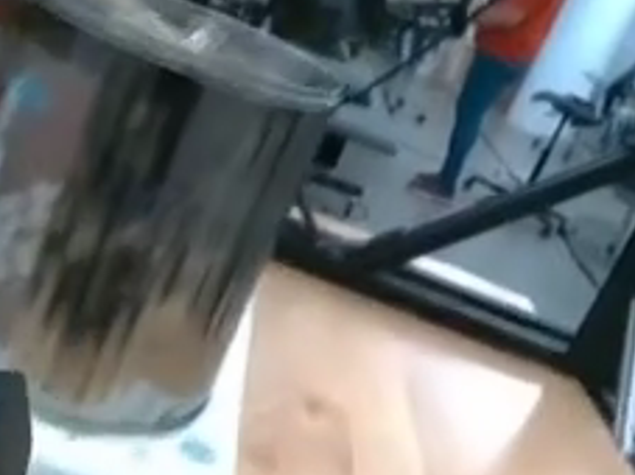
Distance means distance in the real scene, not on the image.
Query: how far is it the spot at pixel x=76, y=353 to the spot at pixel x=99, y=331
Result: 0.3 inches
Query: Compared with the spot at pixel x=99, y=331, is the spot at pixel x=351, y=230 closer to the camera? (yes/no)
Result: No
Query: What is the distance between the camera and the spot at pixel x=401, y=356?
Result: 27.6 inches
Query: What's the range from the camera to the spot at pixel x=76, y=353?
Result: 7.9 inches
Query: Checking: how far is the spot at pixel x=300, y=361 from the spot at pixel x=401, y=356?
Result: 4.5 inches
